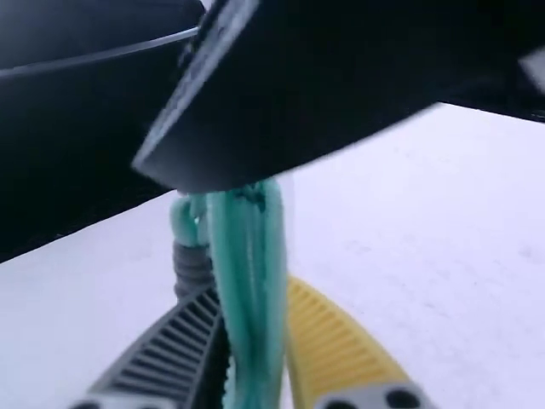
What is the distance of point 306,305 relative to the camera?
0.11 metres

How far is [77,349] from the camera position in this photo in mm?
308

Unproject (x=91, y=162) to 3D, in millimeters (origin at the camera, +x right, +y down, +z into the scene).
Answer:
(-282, -67, 600)

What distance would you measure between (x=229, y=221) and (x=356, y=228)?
32.0 centimetres

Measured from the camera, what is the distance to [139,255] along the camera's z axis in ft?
1.31

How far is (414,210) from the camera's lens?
1.373 feet

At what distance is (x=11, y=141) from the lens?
1.716ft

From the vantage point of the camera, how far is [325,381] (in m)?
0.09

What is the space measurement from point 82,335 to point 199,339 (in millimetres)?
273

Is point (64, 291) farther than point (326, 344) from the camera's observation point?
Yes

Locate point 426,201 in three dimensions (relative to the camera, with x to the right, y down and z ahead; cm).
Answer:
(17.1, -0.4, 43.0)

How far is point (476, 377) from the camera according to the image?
0.26 meters

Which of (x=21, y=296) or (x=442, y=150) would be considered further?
(x=442, y=150)

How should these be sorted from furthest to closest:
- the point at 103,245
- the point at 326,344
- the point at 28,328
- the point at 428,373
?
the point at 103,245, the point at 28,328, the point at 428,373, the point at 326,344

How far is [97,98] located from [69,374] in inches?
15.54

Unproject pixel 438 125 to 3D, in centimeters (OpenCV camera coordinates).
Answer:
(25.6, -12.3, 59.6)

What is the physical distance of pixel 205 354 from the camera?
3.65 inches

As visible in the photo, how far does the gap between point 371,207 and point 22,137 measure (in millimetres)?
476

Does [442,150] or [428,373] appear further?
[442,150]

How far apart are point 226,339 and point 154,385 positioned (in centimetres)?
2.5

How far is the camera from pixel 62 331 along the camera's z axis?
0.33m

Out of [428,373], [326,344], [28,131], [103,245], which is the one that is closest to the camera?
[326,344]
